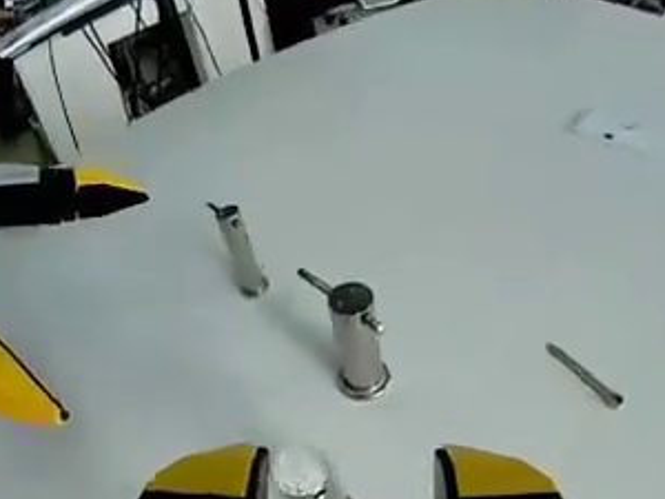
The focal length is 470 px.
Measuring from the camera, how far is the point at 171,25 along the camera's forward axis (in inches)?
29.77

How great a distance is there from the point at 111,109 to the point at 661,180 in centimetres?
199.0

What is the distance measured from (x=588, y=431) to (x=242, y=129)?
417 mm

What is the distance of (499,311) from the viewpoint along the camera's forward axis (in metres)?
0.256

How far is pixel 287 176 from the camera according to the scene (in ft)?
1.296

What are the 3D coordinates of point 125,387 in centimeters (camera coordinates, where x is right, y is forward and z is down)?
(-12.3, 25.2, 8.2)

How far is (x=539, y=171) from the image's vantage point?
0.348 metres

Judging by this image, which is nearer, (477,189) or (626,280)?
(626,280)

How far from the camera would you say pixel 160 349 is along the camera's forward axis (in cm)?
27.2

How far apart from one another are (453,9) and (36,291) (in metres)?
0.760

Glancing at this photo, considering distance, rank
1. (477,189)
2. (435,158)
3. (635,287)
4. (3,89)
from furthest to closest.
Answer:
(3,89) → (435,158) → (477,189) → (635,287)

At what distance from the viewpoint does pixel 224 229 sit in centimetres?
25.9

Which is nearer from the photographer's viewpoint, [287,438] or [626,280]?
[287,438]

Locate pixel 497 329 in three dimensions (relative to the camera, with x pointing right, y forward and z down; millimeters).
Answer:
(92, 247, 44)

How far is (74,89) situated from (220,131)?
1611 mm

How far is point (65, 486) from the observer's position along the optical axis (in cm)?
20.4

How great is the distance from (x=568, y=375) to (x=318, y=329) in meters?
0.142

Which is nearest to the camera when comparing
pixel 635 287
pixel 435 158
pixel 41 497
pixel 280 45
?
pixel 41 497

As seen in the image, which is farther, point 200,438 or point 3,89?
point 3,89

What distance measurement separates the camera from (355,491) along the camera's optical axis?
0.193 m

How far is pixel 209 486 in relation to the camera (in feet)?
0.285

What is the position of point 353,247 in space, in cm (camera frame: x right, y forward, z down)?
(1.4, 31.5, -0.1)

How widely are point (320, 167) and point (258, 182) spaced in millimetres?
54
